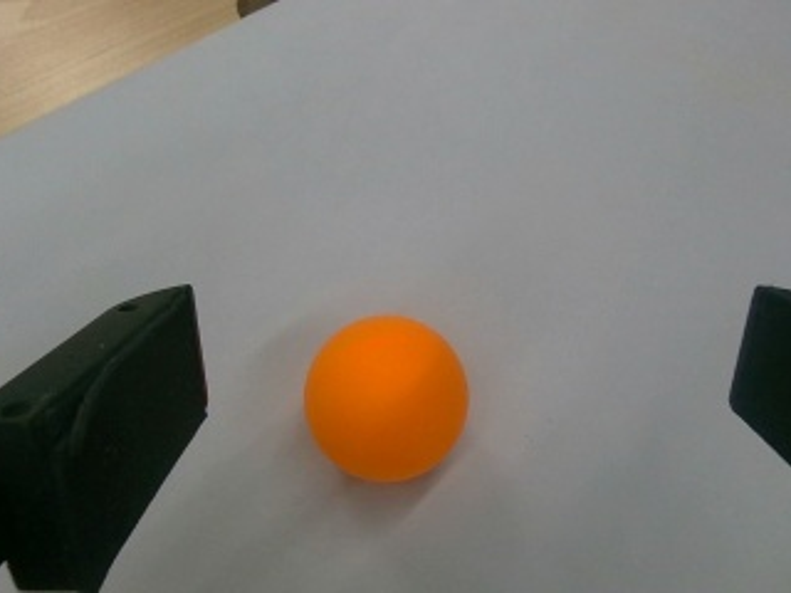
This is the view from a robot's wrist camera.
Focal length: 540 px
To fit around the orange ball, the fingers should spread 39 millimeters.
